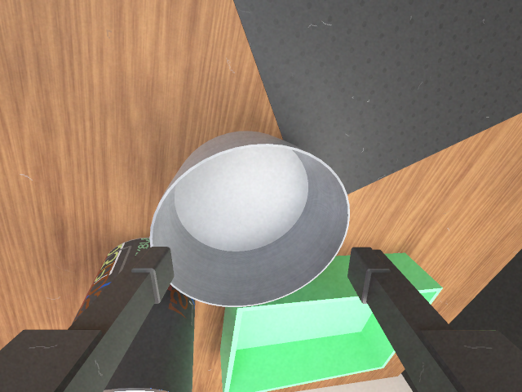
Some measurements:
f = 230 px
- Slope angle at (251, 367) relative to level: 90 deg
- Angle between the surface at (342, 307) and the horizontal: 0 deg
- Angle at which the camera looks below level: 58 deg
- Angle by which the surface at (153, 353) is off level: 90 deg
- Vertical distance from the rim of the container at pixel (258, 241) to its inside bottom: 5.1 centimeters
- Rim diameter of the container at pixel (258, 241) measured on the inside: 12.0 centimeters
